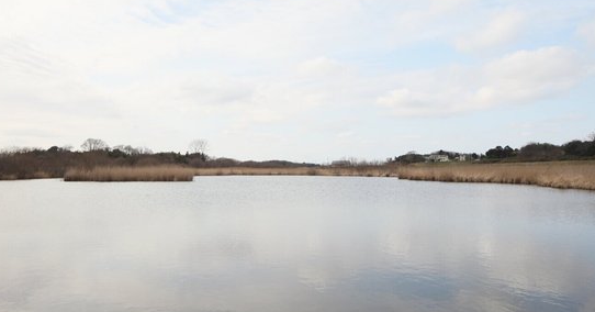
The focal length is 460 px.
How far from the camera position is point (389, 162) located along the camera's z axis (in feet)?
224

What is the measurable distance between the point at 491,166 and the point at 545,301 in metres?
37.4

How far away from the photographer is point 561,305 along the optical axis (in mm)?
6900

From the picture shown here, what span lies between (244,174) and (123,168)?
23.6 metres

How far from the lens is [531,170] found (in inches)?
1423

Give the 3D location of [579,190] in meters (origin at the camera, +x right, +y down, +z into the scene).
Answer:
(16.52, 2.06, 28.33)

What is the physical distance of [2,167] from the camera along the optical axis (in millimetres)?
43401

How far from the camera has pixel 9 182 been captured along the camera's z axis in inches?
1459

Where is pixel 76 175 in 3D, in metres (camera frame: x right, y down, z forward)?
(-18.98, 1.65, 38.58)

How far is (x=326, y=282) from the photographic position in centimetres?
794

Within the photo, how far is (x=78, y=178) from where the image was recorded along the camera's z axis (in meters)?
38.5

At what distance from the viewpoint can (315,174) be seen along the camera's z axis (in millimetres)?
58349

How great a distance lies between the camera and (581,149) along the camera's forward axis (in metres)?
73.3

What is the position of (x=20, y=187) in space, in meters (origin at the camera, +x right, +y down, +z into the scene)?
(-19.40, 2.18, 31.25)
